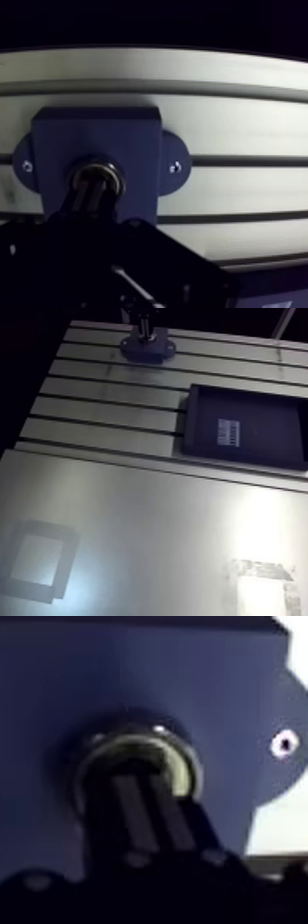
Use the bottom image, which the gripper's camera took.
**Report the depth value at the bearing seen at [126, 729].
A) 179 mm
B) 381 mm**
A) 179 mm

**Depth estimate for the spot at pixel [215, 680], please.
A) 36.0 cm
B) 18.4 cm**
B) 18.4 cm

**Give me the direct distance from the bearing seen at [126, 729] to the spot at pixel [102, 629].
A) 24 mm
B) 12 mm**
A) 24 mm

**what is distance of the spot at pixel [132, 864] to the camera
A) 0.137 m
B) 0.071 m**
A) 0.137 m

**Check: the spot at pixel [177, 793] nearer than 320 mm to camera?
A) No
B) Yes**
B) Yes

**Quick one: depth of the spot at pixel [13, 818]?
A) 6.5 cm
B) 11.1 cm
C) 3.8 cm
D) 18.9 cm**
D) 18.9 cm

